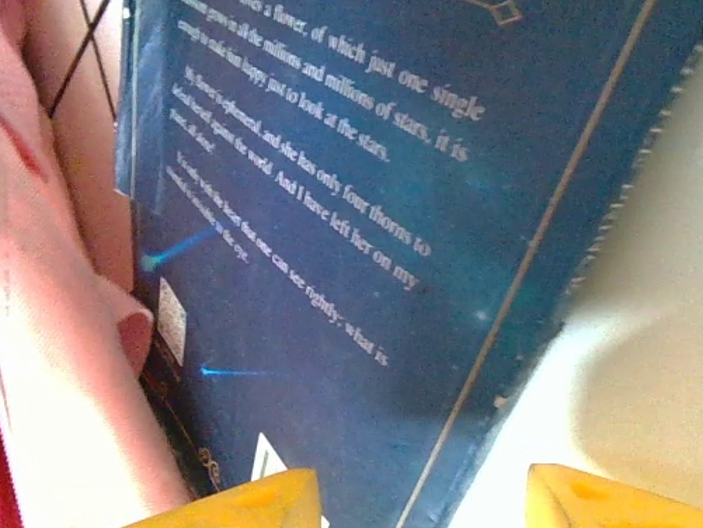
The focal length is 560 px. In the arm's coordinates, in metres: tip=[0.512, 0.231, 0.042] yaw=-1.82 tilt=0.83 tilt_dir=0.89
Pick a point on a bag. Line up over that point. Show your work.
Bag: at (16, 302)
Spot straight below the gripper: (449, 481)
Error right in the picture ≈ -0.125 m
Error up in the picture ≈ 0.025 m
Picture right, in the arm's axes = (cos(yaw), sin(yaw)) = (cos(-1.82), sin(-1.82)) = (-0.247, -0.969)
Picture up, in the arm's axes = (-sin(yaw), cos(yaw)) = (0.969, -0.247)
Move = error right × picture right + error up × picture up = -0.125 × (-0.247, -0.969) + 0.025 × (0.969, -0.247) = (0.055, 0.115) m
Goal = tip + move = (0.512, 0.231) + (0.055, 0.115) = (0.567, 0.346) m
Distance to move = √(0.055² + 0.115²) = 0.127 m
Lined up before moving (within 0.02 m)? 0.127 ≥ 0.02, so no
